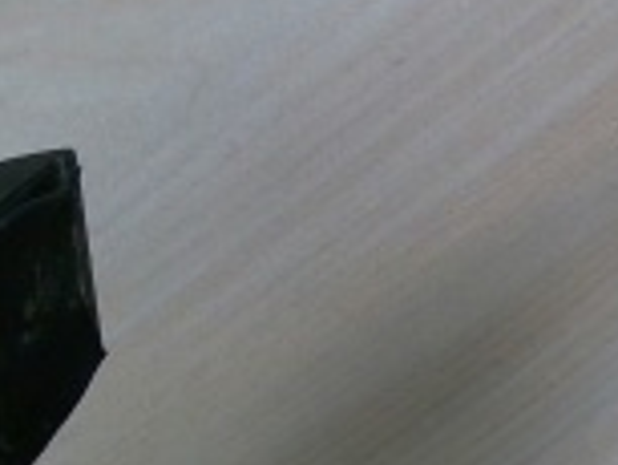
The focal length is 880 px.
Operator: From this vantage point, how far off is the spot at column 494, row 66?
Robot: About 6.7 inches.
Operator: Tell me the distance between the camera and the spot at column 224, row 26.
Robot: About 7.0 inches.
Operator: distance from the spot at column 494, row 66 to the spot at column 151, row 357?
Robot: About 3.4 inches.
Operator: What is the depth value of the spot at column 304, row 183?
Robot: About 6.7 inches.
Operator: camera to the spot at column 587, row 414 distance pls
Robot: About 6.2 inches.
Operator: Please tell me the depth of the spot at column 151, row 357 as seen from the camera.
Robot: About 6.5 inches.
